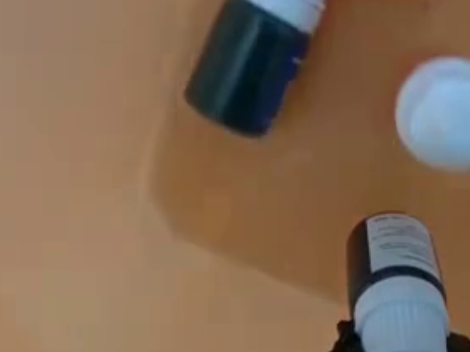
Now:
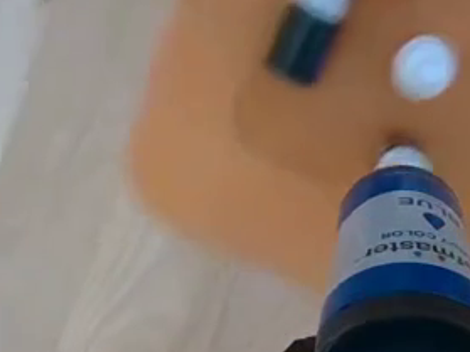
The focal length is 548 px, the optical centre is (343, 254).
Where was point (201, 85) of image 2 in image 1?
[104, 138]
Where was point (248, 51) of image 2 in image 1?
[170, 86]
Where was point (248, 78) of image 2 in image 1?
[174, 126]
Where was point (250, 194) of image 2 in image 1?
[191, 292]
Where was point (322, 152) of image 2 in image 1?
[293, 232]
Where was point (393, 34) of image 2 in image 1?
[395, 52]
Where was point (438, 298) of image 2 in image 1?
on the gripper
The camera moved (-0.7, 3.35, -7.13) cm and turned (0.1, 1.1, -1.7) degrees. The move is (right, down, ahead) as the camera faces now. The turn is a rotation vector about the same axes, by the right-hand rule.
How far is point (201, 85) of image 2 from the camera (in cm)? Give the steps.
Match in image 1: (104, 138)
Lens distortion: small
Corrected for the turn = (104, 138) rotated by (-0.1, -1.1, 1.7) degrees = (95, 131)
Disparity in x = 95 − 201 = -106 px
Pixels from centre = 95 − 343 = -248 px
Depth = (focal length × move right − pixels from centre × move ahead) / disparity = (548 × (-0.7) − (-248) × (-7.13)) / (-106) = (-383.6 − 1768.24) / (-106) = -2151.84 / (-106) = 20.3 cm
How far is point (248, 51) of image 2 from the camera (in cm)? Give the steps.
Match in image 1: (170, 86)
Lens distortion: small
Corrected for the turn = (170, 86) rotated by (-0.1, -1.1, 1.7) degrees = (164, 81)
Disparity in x = 164 − 248 = -84 px
Pixels from centre = 164 − 343 = -179 px
Depth = (focal length × move right − pixels from centre × move ahead) / disparity = (548 × (-0.7) − (-179) × (-7.13)) / (-84) = (-383.6 − 1276.27) / (-84) = -1659.87 / (-84) = 19.8 cm
